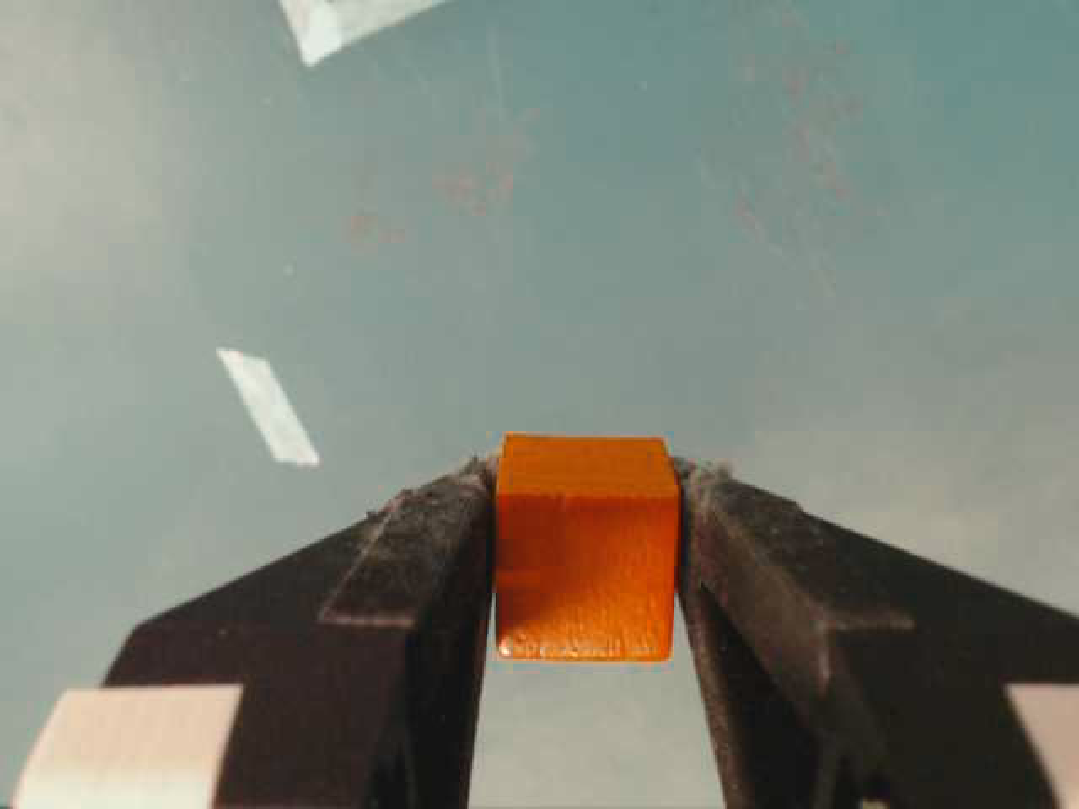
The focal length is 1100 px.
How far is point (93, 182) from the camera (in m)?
0.259
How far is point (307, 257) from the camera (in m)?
0.264
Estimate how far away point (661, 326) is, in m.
0.269
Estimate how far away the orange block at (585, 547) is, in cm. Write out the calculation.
Actual size ≈ 2.1 cm
Edges: (496, 546), (680, 550)
Apparent size = √((680 − 496)² + (550 − 546)²) = 184 px
Depth = focal length × actual size ÷ apparent size = 1100 × 2.1 ÷ 184 = 12.6 cm
